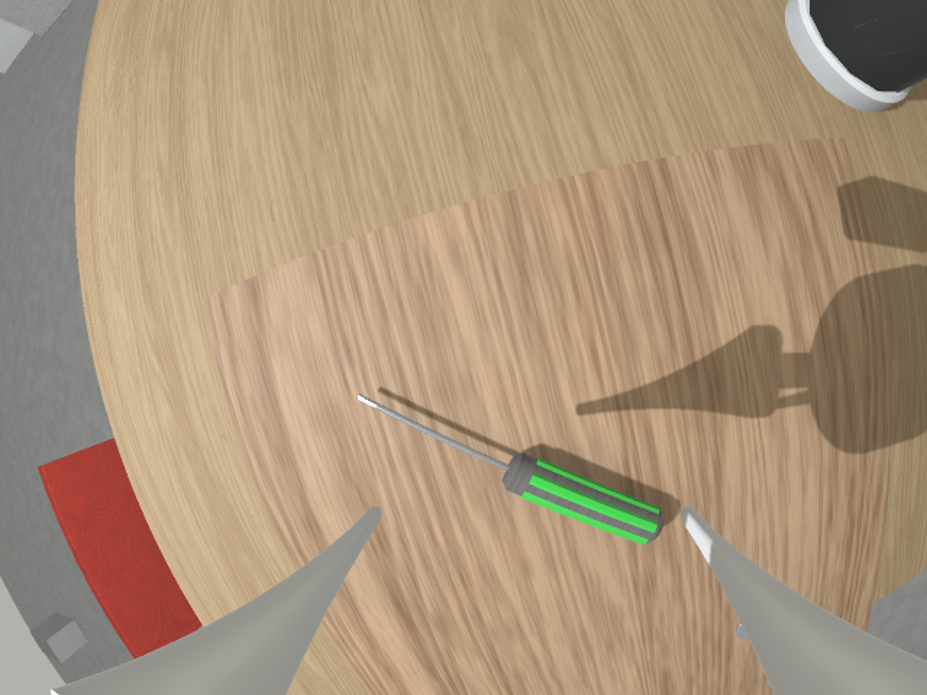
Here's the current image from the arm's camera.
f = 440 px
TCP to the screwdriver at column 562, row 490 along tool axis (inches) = 2.5
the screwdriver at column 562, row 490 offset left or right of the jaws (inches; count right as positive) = 0.5
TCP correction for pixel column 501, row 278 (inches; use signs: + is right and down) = [-0.5, -2.8]
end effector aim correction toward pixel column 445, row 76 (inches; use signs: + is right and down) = [-1.7, -6.9]
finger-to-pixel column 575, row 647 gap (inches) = 6.5
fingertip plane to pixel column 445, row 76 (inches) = 3.4
